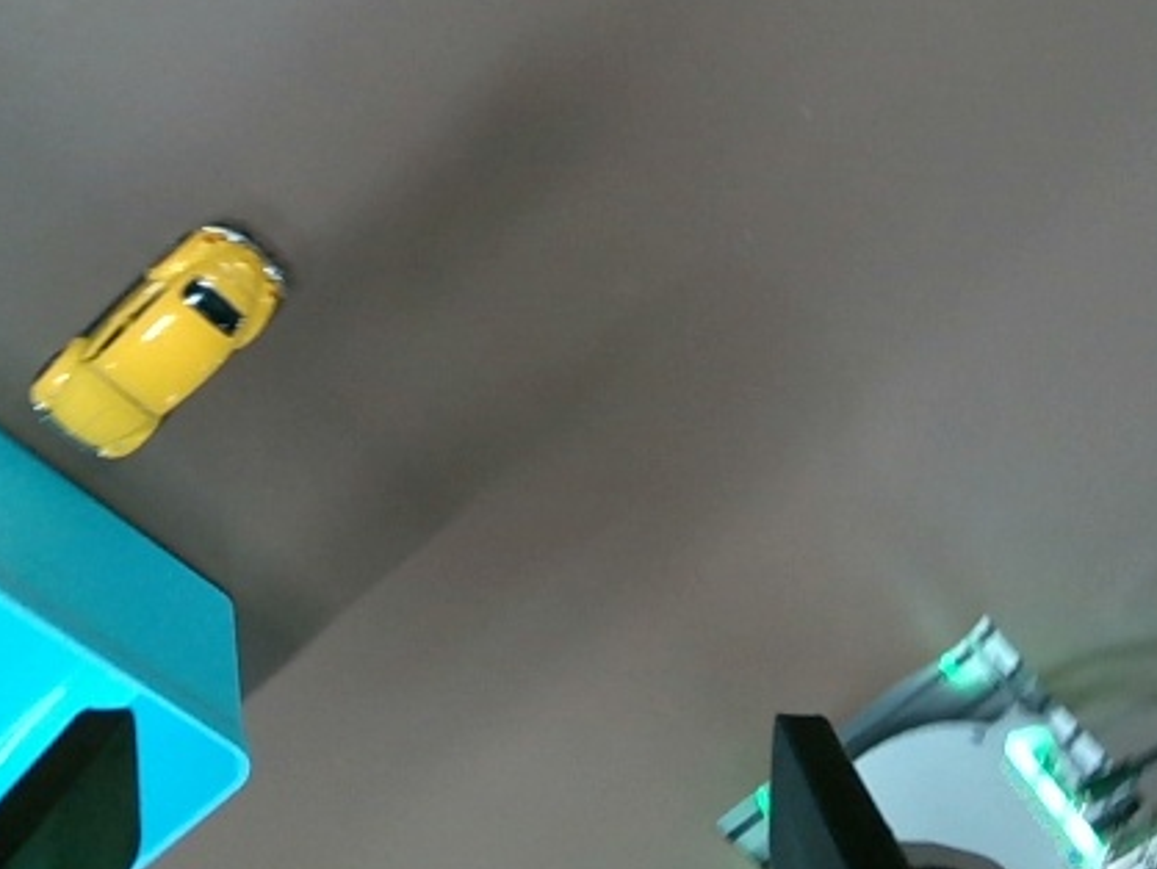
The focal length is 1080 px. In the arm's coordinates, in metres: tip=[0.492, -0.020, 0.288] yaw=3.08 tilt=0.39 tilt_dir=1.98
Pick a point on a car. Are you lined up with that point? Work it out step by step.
Car: at (161, 341)
Where the gripper would land: (363, 180)
Error right in the picture ~ -0.082 m
Error up in the picture ~ -0.048 m
Picture right, in the arm's axes = (cos(yaw), sin(yaw)) = (cos(3.08), sin(3.08)) = (-0.998, 0.062)
Picture up, in the arm's axes = (-sin(yaw), cos(yaw)) = (-0.062, -0.998)
Move = error right * picture right + error up * picture up = -0.082 * (-0.998, 0.062) + (-0.048) * (-0.062, -0.998) = (0.085, 0.043) m
Target = tip + move = (0.492, -0.020) + (0.085, 0.043) = (0.577, 0.023) m
Distance to move = sqrt(0.085**2 + 0.043**2) = 0.095 m
Lined up (within 0.02 m)? 0.095 >= 0.02, so no
